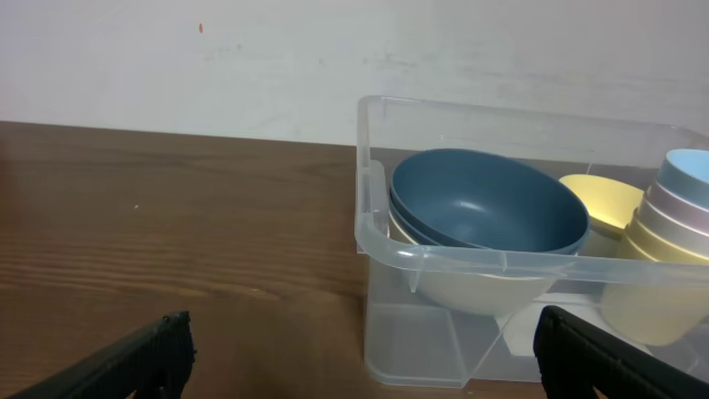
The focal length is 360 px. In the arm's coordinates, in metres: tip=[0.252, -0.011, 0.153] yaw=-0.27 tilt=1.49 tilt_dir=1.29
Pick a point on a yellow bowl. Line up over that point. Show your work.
Yellow bowl: pixel (612, 198)
Spot straight below the gripper: below the image
Error right in the image ~ 0.305 m
Error up in the image ~ 0.286 m
Image right, in the arm's axes = (cos(yaw), sin(yaw)) = (cos(-0.27), sin(-0.27)) = (0.964, -0.267)
Image up, in the arm's axes = (-sin(yaw), cos(yaw)) = (0.267, 0.964)
Move = error right * image right + error up * image up = 0.305 * (0.964, -0.267) + 0.286 * (0.267, 0.964) = (0.370, 0.194) m
Goal = tip + move = (0.252, -0.011) + (0.370, 0.194) = (0.622, 0.183) m
Length of the move = sqrt(0.370**2 + 0.194**2) = 0.418 m
Lined up already (within 0.02 m)? 0.418 >= 0.02, so no
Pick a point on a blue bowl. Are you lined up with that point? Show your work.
Blue bowl: pixel (479, 201)
Spot straight below the gripper: below the image
Error right in the image ~ 0.142 m
Error up in the image ~ 0.257 m
Image right, in the arm's axes = (cos(yaw), sin(yaw)) = (cos(-0.27), sin(-0.27)) = (0.964, -0.267)
Image up, in the arm's axes = (-sin(yaw), cos(yaw)) = (0.267, 0.964)
Move = error right * image right + error up * image up = 0.142 * (0.964, -0.267) + 0.257 * (0.267, 0.964) = (0.206, 0.210) m
Goal = tip + move = (0.252, -0.011) + (0.206, 0.210) = (0.458, 0.199) m
Length of the move = sqrt(0.206**2 + 0.210**2) = 0.294 m
Lined up (within 0.02 m)? 0.294 >= 0.02, so no
